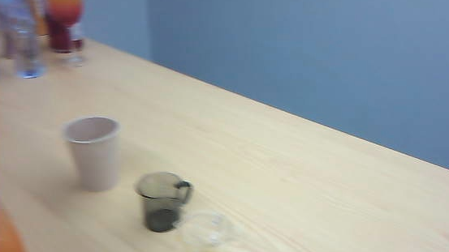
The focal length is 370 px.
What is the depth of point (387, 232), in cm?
52.3
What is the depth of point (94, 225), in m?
0.495
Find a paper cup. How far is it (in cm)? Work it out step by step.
Position in the image: (103, 155)
Edge pixels: (91, 117), (91, 190)
Apparent span = 190 - 117 = 73 px
Actual span: about 10.9 cm
Distance = focal length * actual span / apparent span = 370 * 10.9 / 73 = 55.2 cm
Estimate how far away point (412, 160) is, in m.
0.693
